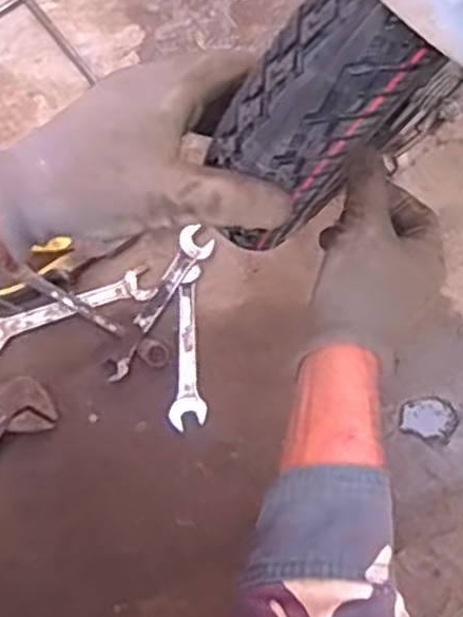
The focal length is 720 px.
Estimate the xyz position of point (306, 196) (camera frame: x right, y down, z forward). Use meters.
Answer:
(0.037, -0.056, 0.352)

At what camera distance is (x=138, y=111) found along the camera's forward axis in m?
0.346

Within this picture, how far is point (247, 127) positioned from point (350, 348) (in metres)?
0.152

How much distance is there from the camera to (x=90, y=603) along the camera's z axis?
69.3 cm

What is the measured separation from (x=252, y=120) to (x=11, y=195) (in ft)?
0.385

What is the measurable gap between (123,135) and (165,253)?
370mm

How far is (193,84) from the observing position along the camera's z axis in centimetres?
34.9

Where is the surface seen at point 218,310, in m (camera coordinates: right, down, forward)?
(-0.010, -0.002, 0.710)

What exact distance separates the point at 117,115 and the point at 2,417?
1.398ft

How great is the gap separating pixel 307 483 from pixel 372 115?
0.679 ft

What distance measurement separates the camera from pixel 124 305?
711 mm

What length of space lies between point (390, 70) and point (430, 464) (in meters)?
0.464

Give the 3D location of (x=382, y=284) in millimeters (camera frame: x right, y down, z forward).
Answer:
(93, -16, 441)

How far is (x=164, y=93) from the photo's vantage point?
34.8cm

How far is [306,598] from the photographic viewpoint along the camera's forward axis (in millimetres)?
388

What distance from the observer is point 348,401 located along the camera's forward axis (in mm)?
415

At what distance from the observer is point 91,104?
35.2 centimetres

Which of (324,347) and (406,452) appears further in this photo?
(406,452)

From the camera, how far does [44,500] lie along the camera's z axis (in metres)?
0.712
